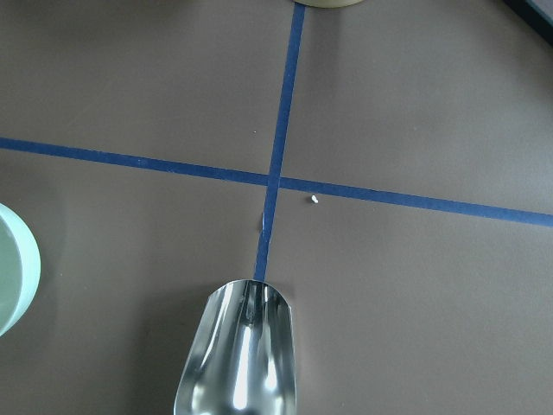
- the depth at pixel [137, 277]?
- about 36.1 cm
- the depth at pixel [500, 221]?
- about 34.3 cm
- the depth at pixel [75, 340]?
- about 36.4 cm
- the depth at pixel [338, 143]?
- about 35.1 cm
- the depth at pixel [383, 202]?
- about 34.9 cm
